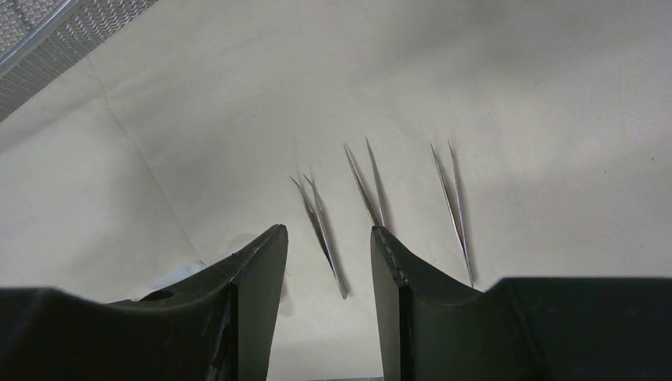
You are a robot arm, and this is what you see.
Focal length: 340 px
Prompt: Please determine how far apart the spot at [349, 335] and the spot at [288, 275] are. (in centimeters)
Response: 8.2cm.

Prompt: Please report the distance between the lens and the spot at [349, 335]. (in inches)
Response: 12.7in.

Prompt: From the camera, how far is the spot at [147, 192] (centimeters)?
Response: 32.4cm.

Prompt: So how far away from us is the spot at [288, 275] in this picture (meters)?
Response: 0.316m.

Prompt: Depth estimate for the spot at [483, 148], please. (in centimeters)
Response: 22.9cm.

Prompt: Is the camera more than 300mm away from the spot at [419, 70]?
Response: No.

